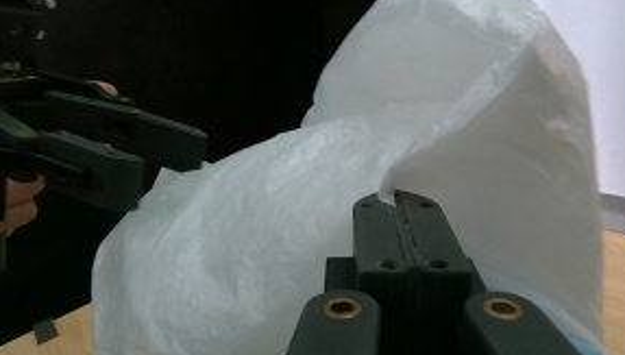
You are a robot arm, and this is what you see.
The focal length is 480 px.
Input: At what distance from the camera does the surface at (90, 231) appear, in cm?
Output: It's about 130.0 cm away.
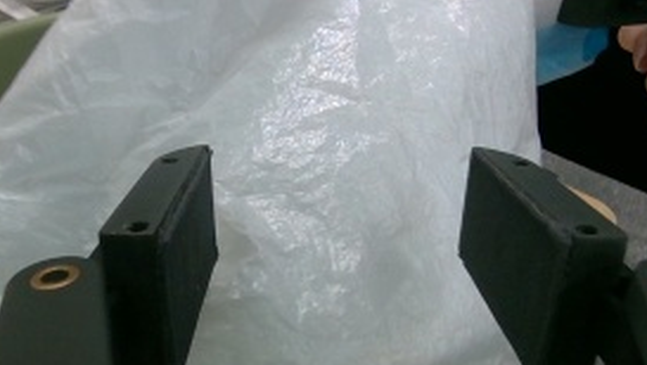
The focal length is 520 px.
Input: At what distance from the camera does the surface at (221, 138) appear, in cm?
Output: It's about 14.6 cm away.
